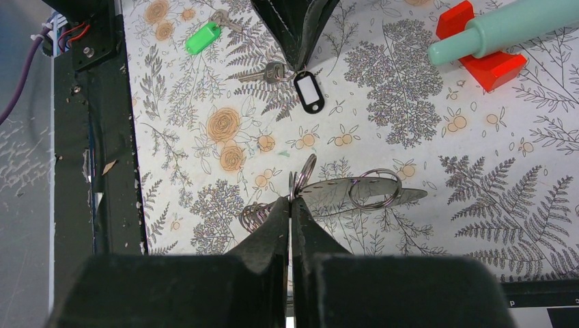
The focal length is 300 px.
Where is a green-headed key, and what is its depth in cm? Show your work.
Position in the image: (207, 33)
Opposite edges: (187, 51), (218, 25)
Size in pixels = sqrt((218 - 187)^2 + (51 - 25)^2) = 40 px
Actual size ≈ 5.0 cm
Distance = focal length * actual size / size in pixels = 300 * 5.0 / 40 = 37.5 cm
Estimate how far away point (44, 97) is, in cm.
41.9
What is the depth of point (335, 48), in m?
0.304
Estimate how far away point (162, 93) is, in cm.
35.8
